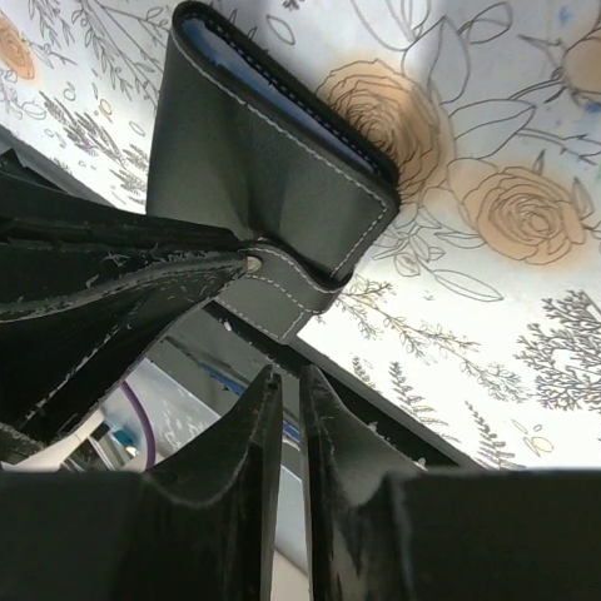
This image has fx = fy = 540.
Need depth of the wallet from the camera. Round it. Roughly 15 cm from the viewpoint.
